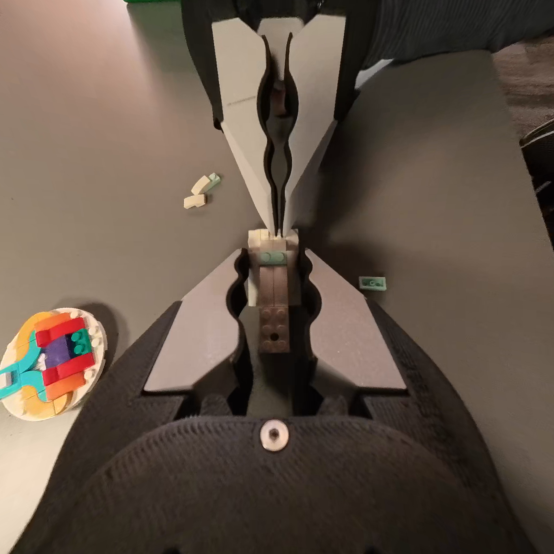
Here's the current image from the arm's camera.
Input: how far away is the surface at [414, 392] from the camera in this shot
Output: About 62 millimetres from the camera.
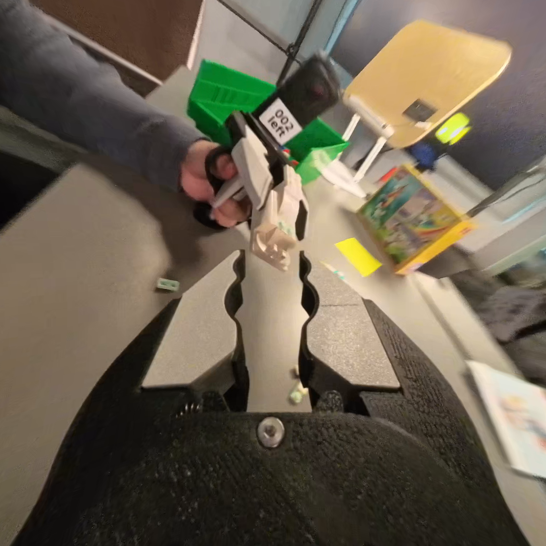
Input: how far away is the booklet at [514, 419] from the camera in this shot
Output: About 315 millimetres from the camera.
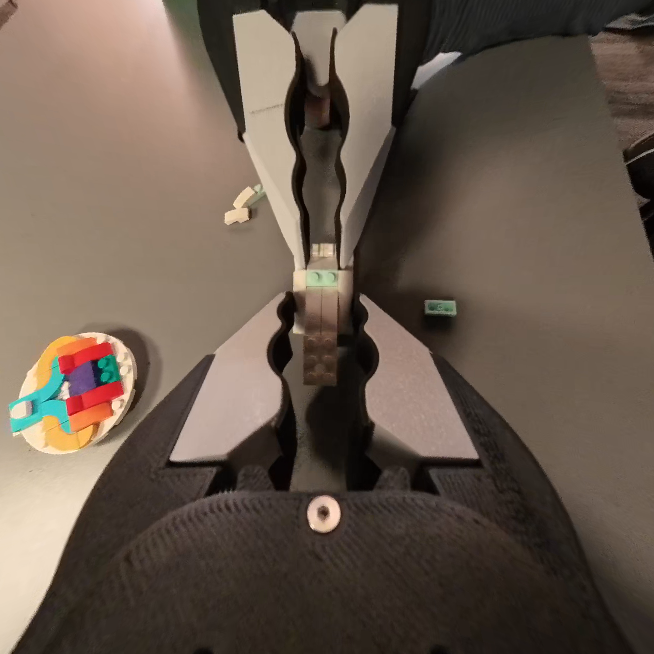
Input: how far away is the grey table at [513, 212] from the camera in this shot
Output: About 169 millimetres from the camera.
